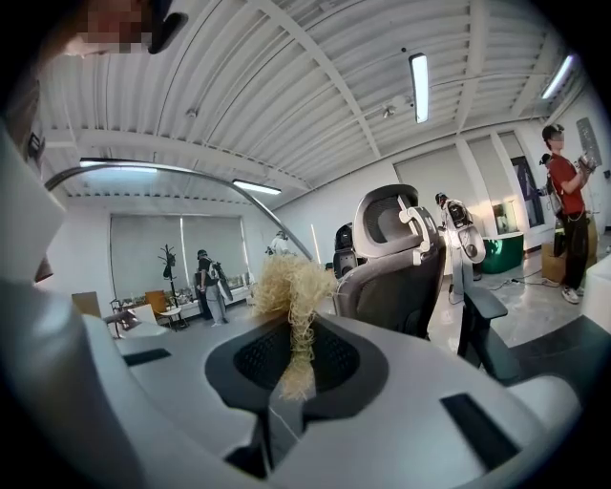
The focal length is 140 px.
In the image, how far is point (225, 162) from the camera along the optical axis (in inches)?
80.66

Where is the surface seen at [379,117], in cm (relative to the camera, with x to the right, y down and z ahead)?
(121.5, -197.3, 174.3)

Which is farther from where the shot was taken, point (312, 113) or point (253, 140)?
point (253, 140)

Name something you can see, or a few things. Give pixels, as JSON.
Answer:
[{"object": "straw-coloured fibre scrubber", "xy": [290, 297]}]

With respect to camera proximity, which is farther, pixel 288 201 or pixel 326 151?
pixel 288 201

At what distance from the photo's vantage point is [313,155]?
265.2cm

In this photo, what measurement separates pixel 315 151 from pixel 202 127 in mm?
1965

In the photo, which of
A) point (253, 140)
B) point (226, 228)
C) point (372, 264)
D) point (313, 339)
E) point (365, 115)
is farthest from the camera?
point (226, 228)

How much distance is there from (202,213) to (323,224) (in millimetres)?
3208

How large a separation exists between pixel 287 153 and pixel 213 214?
258.5 cm

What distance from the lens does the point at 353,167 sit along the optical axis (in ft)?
10.124

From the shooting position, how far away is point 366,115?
5.184ft

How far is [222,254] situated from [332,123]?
3962 millimetres

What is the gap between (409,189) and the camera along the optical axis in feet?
1.223

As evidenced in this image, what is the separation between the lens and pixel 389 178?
2730mm

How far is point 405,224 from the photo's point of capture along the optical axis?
0.355 metres

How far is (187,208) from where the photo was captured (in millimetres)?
2990

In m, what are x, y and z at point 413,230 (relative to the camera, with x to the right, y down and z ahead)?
(0.301, -0.026, 0.338)
